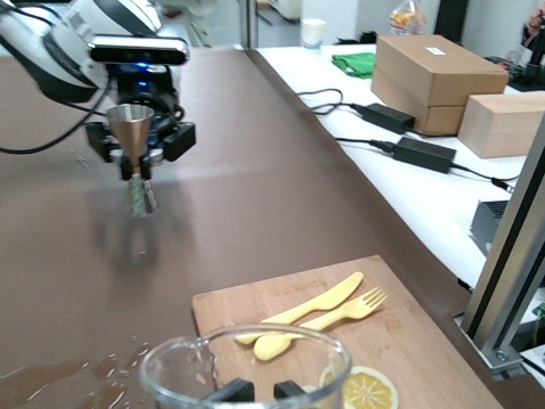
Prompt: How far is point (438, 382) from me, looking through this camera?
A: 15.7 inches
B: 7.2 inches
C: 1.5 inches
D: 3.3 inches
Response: A

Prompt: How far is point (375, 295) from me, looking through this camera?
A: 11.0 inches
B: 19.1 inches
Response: B

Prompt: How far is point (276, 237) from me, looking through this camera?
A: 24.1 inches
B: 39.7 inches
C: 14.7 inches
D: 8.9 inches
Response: A

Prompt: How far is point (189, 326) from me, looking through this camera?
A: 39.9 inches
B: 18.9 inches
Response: B

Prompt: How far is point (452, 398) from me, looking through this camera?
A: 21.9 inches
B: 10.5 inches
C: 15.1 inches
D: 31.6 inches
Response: C

